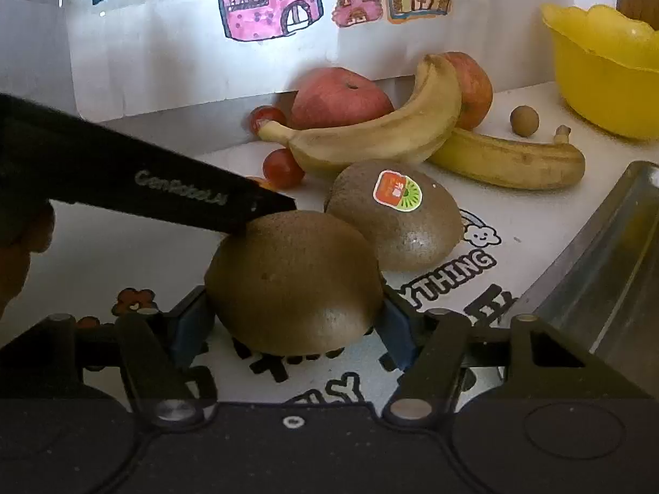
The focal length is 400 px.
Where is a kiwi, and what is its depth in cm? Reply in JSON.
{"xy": [293, 283], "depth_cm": 11.6}
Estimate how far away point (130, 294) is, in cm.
17.8
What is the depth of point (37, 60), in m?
0.202
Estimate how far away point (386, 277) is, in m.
0.188
